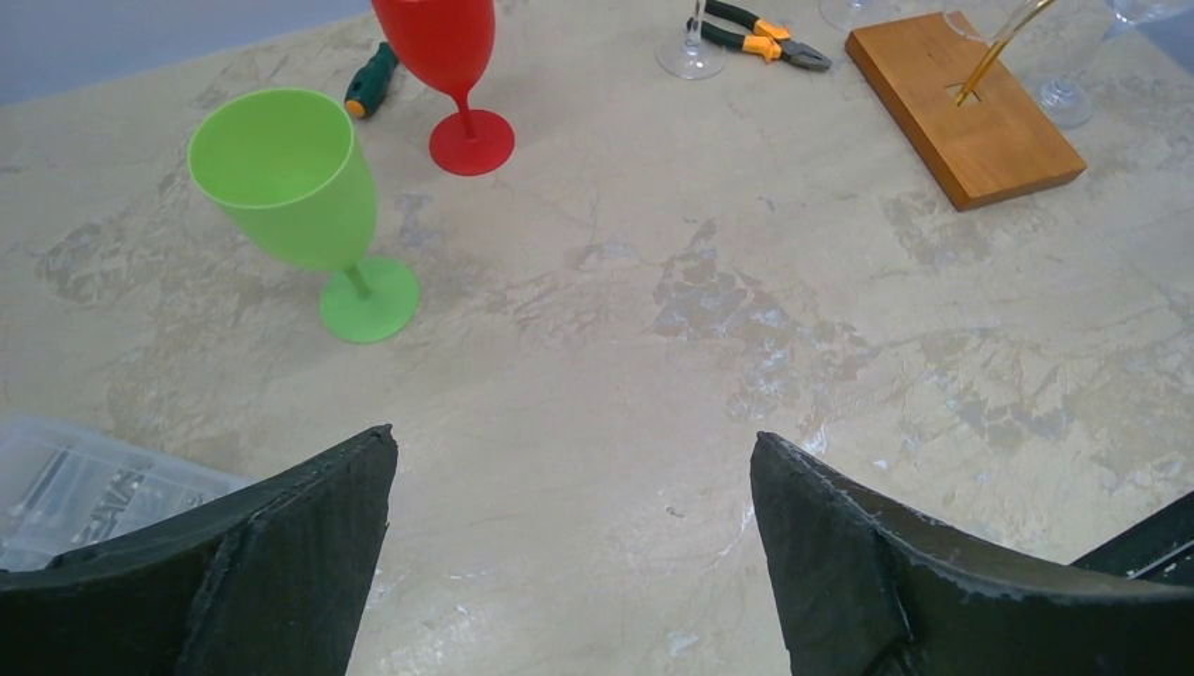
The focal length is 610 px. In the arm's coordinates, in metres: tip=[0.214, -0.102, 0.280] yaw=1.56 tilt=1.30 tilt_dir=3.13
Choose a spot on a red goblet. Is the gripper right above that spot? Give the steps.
Red goblet: at (437, 31)
Spot straight below the gripper: (583, 565)
Error right in the picture: about -0.100 m
Error up in the picture: about 0.308 m
Picture right, in the arm's axes = (cos(yaw), sin(yaw)) = (cos(1.56), sin(1.56)) = (0.011, 1.000)
Picture up, in the arm's axes = (-sin(yaw), cos(yaw)) = (-1.000, 0.011)
Move = error right * picture right + error up * picture up = -0.100 * (0.011, 1.000) + 0.308 * (-1.000, 0.011) = (-0.309, -0.097) m
Target = tip + move = (0.214, -0.102) + (-0.309, -0.097) = (-0.095, -0.199) m
Length of the move = sqrt((-0.309)^2 + (-0.097)^2) = 0.324 m
Lined up (within 0.02 m)? 0.324 >= 0.02, so no
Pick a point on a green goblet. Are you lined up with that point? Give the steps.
Green goblet: at (275, 161)
Spot straight below the gripper: (583, 565)
Error right in the picture: about -0.187 m
Error up in the picture: about 0.210 m
Picture right, in the arm's axes = (cos(yaw), sin(yaw)) = (cos(1.56), sin(1.56)) = (0.011, 1.000)
Picture up, in the arm's axes = (-sin(yaw), cos(yaw)) = (-1.000, 0.011)
Move = error right * picture right + error up * picture up = -0.187 * (0.011, 1.000) + 0.210 * (-1.000, 0.011) = (-0.212, -0.185) m
Target = tip + move = (0.214, -0.102) + (-0.212, -0.185) = (0.002, -0.287) m
Length of the move = sqrt((-0.212)^2 + (-0.185)^2) = 0.281 m
Lined up (within 0.02 m)? 0.281 >= 0.02, so no
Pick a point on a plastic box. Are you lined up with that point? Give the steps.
Plastic box: at (89, 486)
Spot straight below the gripper: (583, 565)
Error right in the picture: about -0.305 m
Error up in the picture: about 0.039 m
Picture right, in the arm's axes = (cos(yaw), sin(yaw)) = (cos(1.56), sin(1.56)) = (0.011, 1.000)
Picture up, in the arm's axes = (-sin(yaw), cos(yaw)) = (-1.000, 0.011)
Move = error right * picture right + error up * picture up = -0.305 * (0.011, 1.000) + 0.039 * (-1.000, 0.011) = (-0.042, -0.305) m
Target = tip + move = (0.214, -0.102) + (-0.042, -0.305) = (0.172, -0.407) m
Length of the move = sqrt((-0.042)^2 + (-0.305)^2) = 0.308 m
Lined up (within 0.02 m)? 0.308 >= 0.02, so no
